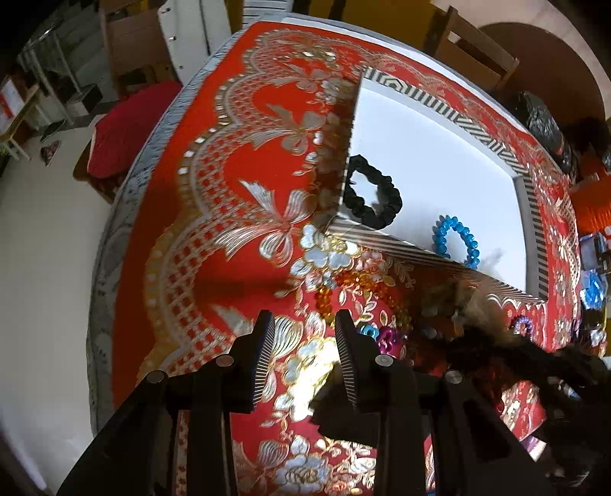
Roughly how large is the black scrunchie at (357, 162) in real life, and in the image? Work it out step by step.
Real span ≈ 5.3 cm
Edges: (346, 178), (396, 214)
Span in pixels = √((396 - 346)² + (214 - 178)²) = 62 px
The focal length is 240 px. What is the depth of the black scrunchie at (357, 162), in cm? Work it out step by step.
Distance from the camera = focal length · real span / span in pixels = 240 · 5.3 / 62 = 20.5 cm
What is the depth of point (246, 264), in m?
0.172
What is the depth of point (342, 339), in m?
0.098
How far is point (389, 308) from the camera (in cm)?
18.4
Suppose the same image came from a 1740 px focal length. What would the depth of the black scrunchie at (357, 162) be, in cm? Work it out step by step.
Distance from the camera = focal length · real span / span in pixels = 1740 · 5.3 / 62 = 148.7 cm
